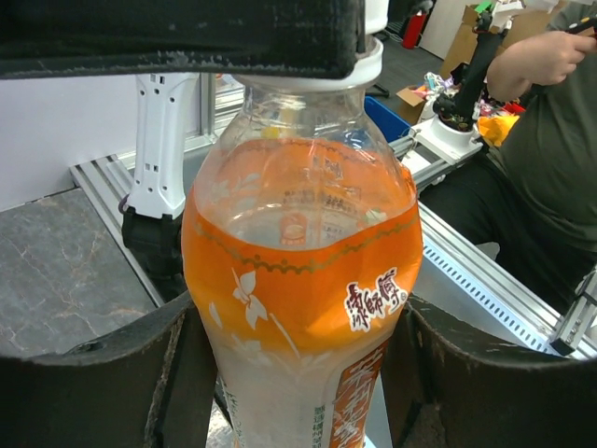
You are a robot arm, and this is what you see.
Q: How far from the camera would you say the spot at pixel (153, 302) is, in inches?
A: about 5 in
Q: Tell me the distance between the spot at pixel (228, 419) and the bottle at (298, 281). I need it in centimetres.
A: about 47 cm
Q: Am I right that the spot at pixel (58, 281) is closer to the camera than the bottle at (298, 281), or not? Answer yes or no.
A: no
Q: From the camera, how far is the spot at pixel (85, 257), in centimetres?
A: about 59 cm
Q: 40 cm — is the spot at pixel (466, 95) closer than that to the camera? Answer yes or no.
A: no
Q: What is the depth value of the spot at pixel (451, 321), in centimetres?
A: about 11 cm
